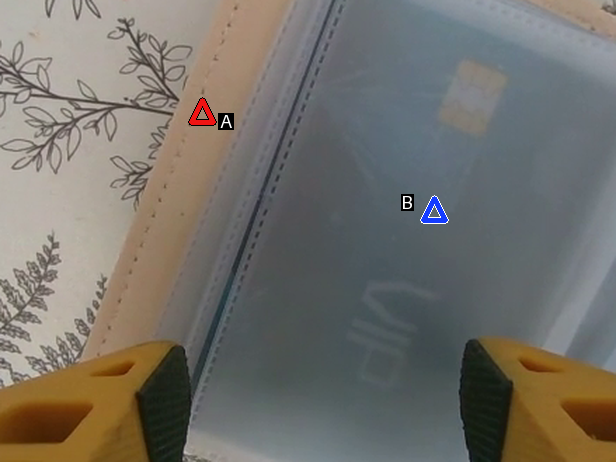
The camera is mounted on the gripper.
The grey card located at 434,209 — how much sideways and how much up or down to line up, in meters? 0.019 m to the right, 0.021 m up
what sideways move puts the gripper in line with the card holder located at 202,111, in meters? 0.023 m to the left
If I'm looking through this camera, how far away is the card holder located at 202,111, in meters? 0.101 m
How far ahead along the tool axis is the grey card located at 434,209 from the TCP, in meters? 0.016 m
